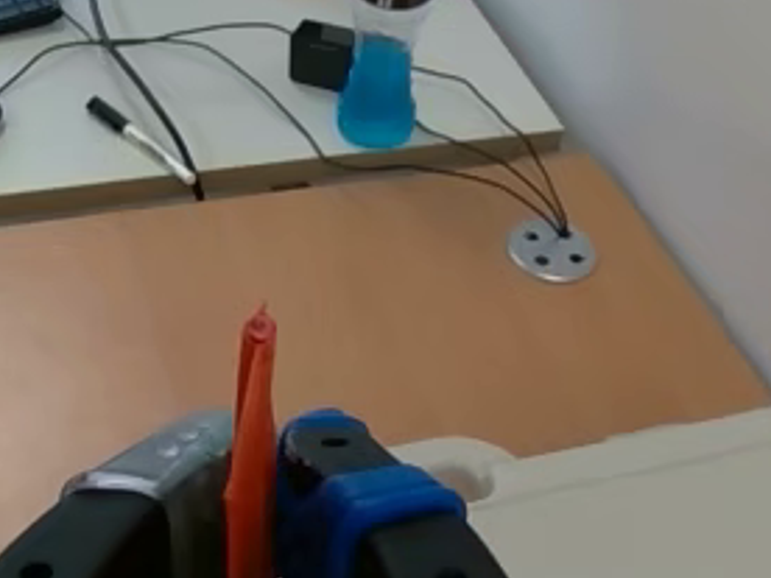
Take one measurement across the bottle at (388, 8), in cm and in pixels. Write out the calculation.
Actual span ≈ 5.6 cm
Opposite edges: (357, 4), (426, 13)
Span in the image = √((426 - 357)² + (13 - 4)²) = 70 px
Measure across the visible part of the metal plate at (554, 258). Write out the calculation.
Actual span ≈ 7.3 cm
Opposite edges: (508, 241), (595, 261)
Span in the image = √((595 - 508)² + (261 - 241)²) = 89 px
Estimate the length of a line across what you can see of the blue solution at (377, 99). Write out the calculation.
Actual span ≈ 9.2 cm
Opposite edges: (377, 34), (377, 146)
Span in the image = 146 - 34 = 112 px
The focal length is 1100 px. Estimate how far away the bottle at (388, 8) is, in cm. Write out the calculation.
Distance = focal length · actual span / span in the image = 1100 · 5.6 / 70 = 88.0 cm
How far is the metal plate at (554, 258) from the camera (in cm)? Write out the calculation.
Distance = focal length · actual span / span in the image = 1100 · 7.3 / 89 = 90.2 cm
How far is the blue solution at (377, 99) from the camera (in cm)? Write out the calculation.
Distance = focal length · actual span / span in the image = 1100 · 9.2 / 112 = 90.4 cm
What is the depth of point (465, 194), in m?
0.932
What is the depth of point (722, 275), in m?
0.855
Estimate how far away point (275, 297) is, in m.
0.828
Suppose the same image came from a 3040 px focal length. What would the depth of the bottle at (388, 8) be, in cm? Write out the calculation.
Distance = focal length · actual span / span in the image = 3040 · 5.6 / 70 = 243.2 cm
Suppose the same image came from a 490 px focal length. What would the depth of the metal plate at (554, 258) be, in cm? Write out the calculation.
Distance = focal length · actual span / span in the image = 490 · 7.3 / 89 = 40.2 cm
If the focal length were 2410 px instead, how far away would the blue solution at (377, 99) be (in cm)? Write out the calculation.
Distance = focal length · actual span / span in the image = 2410 · 9.2 / 112 = 198.0 cm
